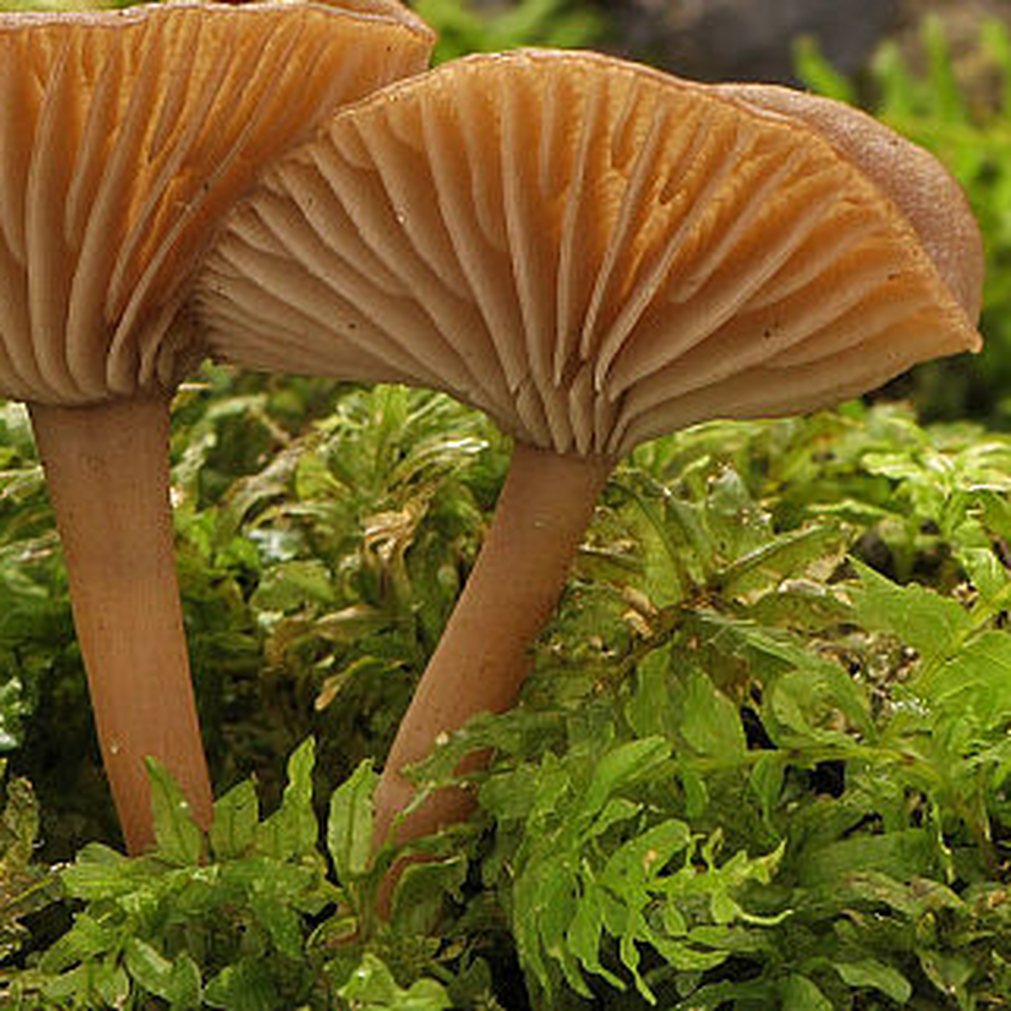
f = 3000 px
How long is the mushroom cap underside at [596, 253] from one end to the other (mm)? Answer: ~38 mm
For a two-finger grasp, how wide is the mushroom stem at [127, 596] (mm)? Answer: ~6 mm
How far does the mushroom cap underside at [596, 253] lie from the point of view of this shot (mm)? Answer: ~150 mm
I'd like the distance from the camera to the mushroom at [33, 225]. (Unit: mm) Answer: ~151 mm
